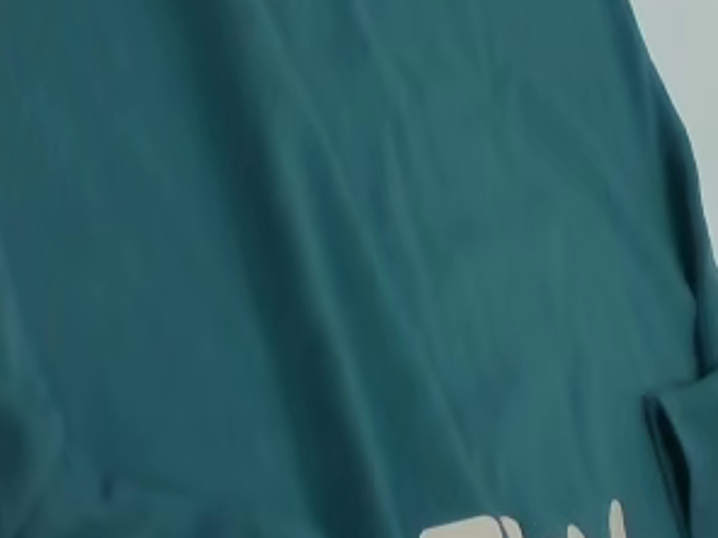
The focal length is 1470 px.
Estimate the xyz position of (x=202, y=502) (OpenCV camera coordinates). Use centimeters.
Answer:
(-3.2, 4.8, 30.2)

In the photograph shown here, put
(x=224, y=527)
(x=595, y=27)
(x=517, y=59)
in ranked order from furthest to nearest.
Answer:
(x=595, y=27)
(x=517, y=59)
(x=224, y=527)

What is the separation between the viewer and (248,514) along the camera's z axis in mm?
312

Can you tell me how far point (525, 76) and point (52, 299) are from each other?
29.4 centimetres

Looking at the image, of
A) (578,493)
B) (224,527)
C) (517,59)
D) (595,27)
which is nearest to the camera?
(224,527)

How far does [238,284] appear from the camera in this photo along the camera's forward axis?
1.127ft

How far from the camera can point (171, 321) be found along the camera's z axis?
31.9 cm

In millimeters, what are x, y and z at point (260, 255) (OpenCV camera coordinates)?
(-24, -3, 354)

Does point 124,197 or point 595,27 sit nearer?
point 124,197

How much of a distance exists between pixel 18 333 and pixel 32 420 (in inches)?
0.71

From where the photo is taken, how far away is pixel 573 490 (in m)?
0.45

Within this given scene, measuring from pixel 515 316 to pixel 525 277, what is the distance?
0.069 ft

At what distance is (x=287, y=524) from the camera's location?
322 mm

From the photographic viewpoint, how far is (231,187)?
1.162 ft

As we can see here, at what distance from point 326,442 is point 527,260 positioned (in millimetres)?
163

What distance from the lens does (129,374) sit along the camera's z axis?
30.2 cm

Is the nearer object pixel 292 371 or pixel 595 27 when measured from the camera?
pixel 292 371

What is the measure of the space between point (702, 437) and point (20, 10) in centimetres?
32.0

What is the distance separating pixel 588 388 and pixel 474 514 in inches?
4.47

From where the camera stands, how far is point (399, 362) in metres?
0.38

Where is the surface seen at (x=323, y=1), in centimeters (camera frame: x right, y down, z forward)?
(-1.0, -7.8, 43.5)

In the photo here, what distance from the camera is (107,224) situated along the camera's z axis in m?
0.31

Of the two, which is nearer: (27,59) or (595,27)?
(27,59)
